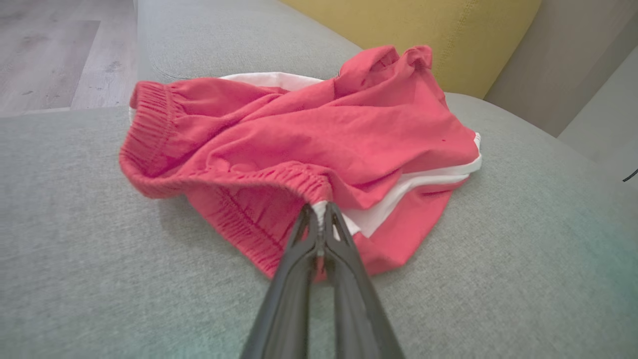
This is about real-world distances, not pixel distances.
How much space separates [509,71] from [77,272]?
0.966 m

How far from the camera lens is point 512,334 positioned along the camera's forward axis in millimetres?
126

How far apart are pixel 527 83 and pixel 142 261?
0.932m

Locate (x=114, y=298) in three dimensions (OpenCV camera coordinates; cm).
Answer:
(-8.7, 4.6, 10.0)

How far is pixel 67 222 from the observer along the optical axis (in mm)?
120

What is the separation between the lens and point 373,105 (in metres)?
0.203

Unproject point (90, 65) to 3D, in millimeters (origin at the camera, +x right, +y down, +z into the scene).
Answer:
(-1007, -555, 1024)

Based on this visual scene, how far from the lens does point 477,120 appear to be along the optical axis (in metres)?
0.358

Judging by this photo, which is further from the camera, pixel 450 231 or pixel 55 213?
pixel 450 231

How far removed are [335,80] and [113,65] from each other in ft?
4.459

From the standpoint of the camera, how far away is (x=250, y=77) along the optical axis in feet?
0.754

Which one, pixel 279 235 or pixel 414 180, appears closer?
pixel 279 235

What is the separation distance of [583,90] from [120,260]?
3.360 ft

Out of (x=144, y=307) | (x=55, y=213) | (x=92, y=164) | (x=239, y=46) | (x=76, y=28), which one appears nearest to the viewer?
(x=144, y=307)

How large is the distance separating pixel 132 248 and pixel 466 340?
17.2 centimetres

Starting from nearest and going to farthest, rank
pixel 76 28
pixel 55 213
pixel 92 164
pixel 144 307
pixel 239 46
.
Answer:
pixel 144 307
pixel 55 213
pixel 92 164
pixel 239 46
pixel 76 28

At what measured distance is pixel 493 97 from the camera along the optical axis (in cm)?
73.6

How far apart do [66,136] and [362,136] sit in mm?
220

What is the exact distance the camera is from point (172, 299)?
105mm

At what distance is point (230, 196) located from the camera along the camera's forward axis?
5.15 inches

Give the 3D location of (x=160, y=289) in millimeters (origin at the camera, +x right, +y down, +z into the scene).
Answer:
(-70, 44, 106)

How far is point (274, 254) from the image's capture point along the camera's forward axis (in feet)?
0.402

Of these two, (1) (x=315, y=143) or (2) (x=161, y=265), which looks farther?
(1) (x=315, y=143)
